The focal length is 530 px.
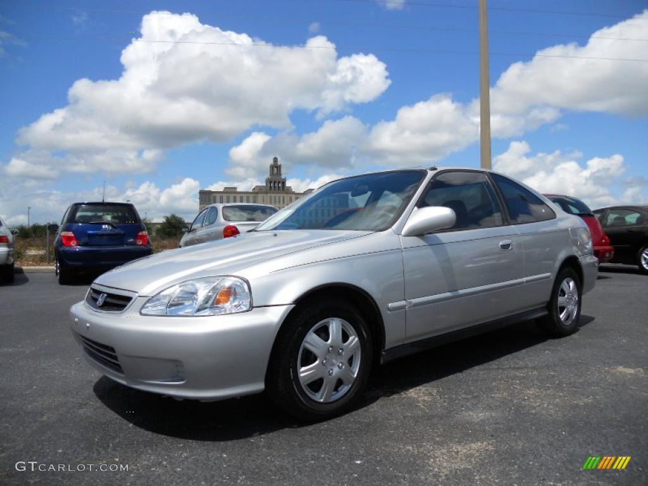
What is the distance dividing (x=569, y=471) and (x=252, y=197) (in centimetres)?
2752

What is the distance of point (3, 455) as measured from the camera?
2523mm

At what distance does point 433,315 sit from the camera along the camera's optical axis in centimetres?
348

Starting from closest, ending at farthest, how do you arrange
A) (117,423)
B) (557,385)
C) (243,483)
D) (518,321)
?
(243,483) < (117,423) < (557,385) < (518,321)

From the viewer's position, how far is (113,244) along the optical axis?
376 inches

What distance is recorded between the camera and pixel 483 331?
13.0ft

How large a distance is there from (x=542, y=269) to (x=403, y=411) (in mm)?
2095

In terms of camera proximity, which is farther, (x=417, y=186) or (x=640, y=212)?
(x=640, y=212)

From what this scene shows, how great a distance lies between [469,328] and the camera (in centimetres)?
382

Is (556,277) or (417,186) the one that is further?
(556,277)

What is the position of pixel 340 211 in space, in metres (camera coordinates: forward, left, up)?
(3.91, -0.12, 0.24)

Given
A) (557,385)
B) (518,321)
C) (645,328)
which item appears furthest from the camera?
(645,328)

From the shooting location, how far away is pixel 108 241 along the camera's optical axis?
9531 mm

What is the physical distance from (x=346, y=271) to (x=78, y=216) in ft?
26.3

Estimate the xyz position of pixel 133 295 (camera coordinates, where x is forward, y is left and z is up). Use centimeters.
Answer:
(282, 102, -28)

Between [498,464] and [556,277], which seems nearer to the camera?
[498,464]

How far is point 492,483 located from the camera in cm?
222

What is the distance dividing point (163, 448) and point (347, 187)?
7.82 ft

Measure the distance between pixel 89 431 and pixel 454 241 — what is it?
8.36ft

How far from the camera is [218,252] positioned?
3215mm

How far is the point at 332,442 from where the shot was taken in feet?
8.69

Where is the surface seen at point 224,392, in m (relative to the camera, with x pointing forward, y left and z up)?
(2.63, 0.50, -0.74)

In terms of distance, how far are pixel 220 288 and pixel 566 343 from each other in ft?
10.9
